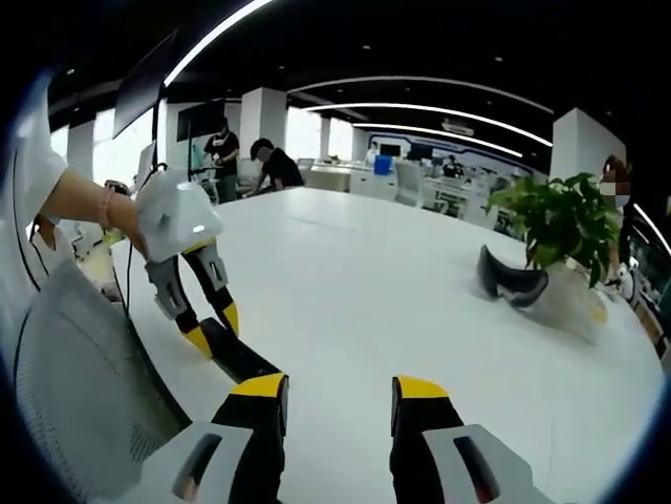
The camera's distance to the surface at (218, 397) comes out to 18 cm.
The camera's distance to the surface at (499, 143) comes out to 369 cm.
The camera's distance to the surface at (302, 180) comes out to 235 cm.
